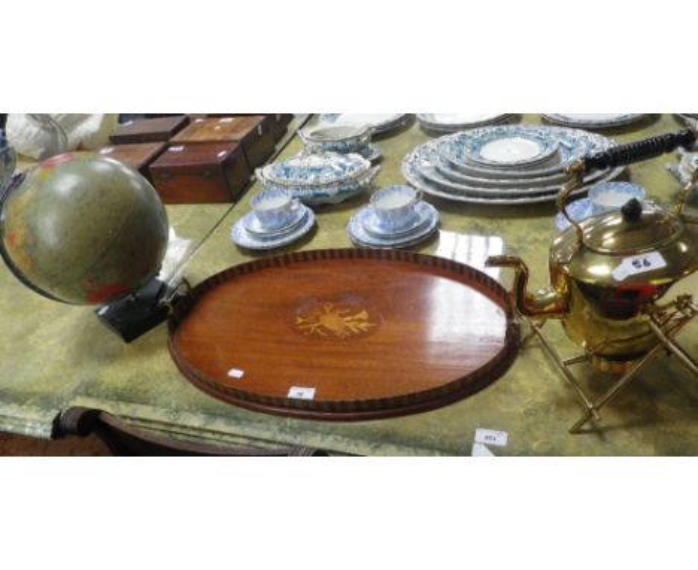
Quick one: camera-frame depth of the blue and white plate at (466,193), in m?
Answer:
I'd estimate 1.698m.
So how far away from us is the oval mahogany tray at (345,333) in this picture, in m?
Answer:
About 1.447m.
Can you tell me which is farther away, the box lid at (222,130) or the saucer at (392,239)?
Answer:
It's the box lid.
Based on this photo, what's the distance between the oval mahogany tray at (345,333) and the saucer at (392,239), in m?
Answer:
approx 0.262m
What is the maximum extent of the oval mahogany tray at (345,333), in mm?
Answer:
Maybe 596mm.
